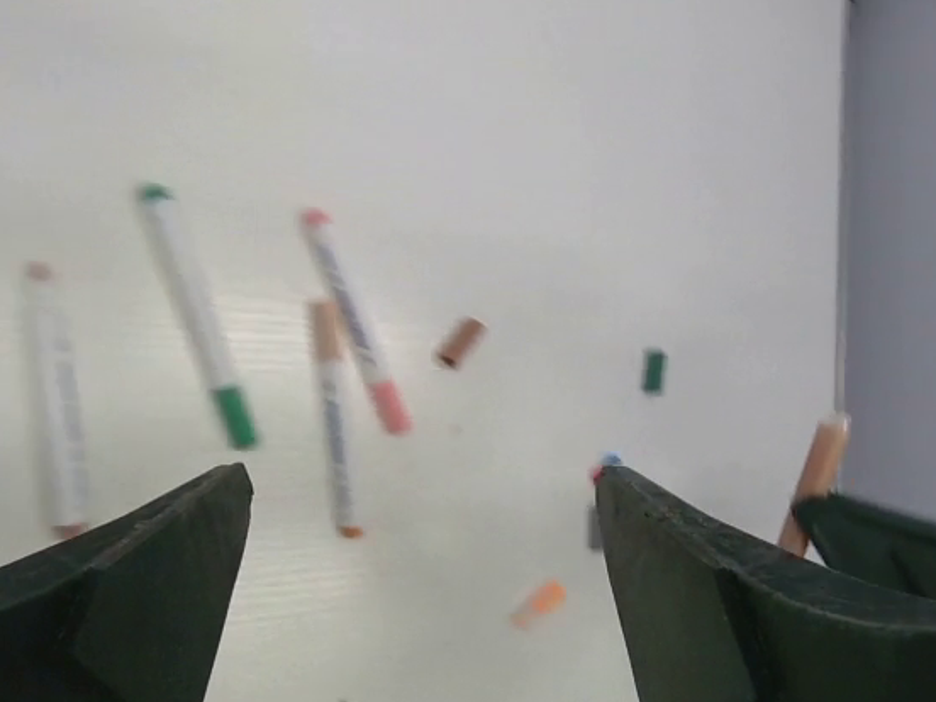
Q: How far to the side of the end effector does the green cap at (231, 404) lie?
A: Left by 3.8 inches
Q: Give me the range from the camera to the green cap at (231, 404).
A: 12.2 inches
